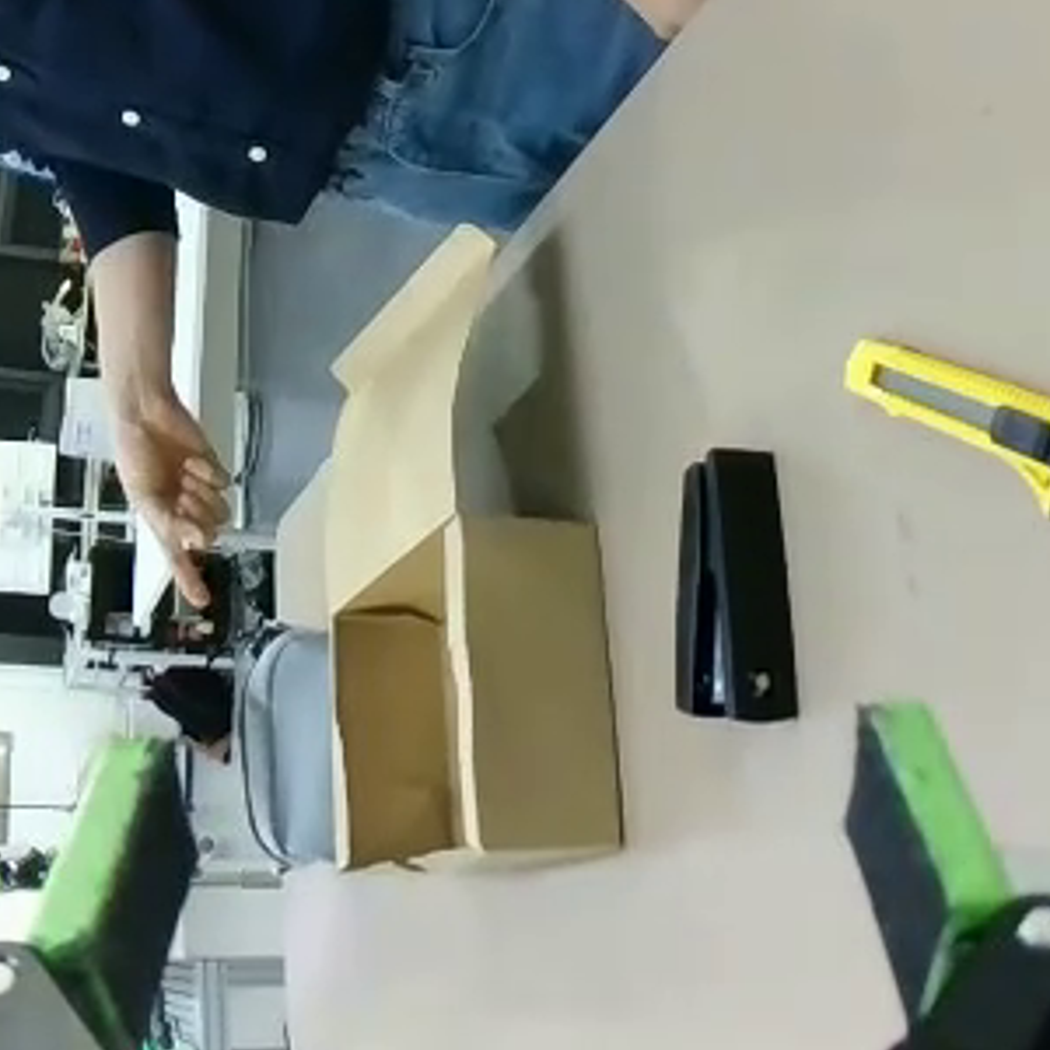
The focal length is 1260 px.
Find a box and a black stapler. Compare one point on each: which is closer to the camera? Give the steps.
Box: pixel (463, 607), depth: about 65.2 cm
Black stapler: pixel (733, 607), depth: about 52.5 cm
Comparison: 52.5 < 65.2
Closer: black stapler
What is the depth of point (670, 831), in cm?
60.0
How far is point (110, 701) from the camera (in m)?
5.999
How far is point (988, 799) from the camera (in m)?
0.407
